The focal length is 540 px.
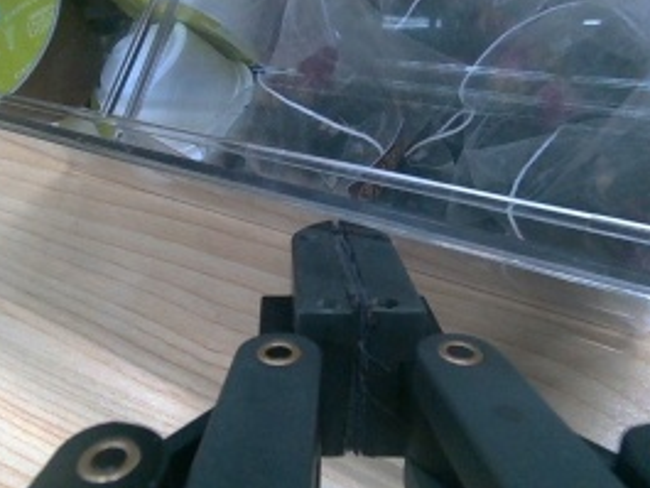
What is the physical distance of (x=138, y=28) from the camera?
162 millimetres

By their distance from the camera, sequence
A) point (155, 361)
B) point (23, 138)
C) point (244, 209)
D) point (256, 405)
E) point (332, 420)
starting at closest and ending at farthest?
1. point (256, 405)
2. point (332, 420)
3. point (155, 361)
4. point (244, 209)
5. point (23, 138)

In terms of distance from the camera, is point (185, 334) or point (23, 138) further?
point (23, 138)

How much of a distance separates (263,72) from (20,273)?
151mm

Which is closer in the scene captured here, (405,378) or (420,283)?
(405,378)

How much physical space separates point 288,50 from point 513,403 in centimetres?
10.8

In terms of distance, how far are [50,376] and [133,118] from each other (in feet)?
0.322

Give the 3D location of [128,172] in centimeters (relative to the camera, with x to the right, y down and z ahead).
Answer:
(-9.4, -3.4, 24.8)

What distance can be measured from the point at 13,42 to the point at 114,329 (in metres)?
0.101

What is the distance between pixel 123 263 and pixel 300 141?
11.8 cm

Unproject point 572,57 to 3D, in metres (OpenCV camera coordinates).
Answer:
(0.055, -0.042, 0.122)

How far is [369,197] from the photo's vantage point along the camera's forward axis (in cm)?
11.0

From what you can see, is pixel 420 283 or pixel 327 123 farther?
pixel 420 283

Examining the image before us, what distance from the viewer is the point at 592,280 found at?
8.6 cm

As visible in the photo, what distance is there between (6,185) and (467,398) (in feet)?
0.892

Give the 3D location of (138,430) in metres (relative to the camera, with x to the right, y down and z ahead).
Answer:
(-0.021, 0.021, 0.059)

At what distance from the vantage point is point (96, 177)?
251mm

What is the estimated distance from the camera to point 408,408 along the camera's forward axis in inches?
3.18

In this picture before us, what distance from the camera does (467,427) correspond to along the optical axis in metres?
0.059

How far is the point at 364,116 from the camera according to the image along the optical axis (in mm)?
122

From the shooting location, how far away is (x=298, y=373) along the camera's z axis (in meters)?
0.068

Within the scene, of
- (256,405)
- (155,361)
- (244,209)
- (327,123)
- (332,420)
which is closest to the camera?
(256,405)

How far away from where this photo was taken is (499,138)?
0.123 meters
